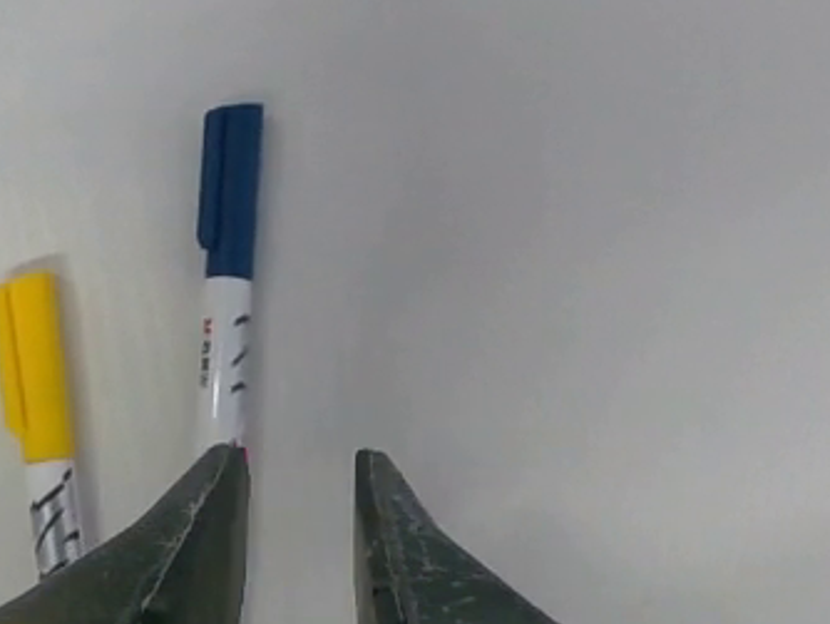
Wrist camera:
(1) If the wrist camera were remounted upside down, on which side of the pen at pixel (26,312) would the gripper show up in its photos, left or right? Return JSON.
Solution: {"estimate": "left"}
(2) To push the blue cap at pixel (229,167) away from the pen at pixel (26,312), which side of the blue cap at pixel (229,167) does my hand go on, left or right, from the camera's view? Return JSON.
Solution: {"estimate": "left"}
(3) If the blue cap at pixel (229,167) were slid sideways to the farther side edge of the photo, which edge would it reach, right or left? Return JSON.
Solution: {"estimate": "right"}
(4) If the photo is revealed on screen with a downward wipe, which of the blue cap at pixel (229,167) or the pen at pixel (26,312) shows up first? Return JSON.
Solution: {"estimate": "the blue cap"}
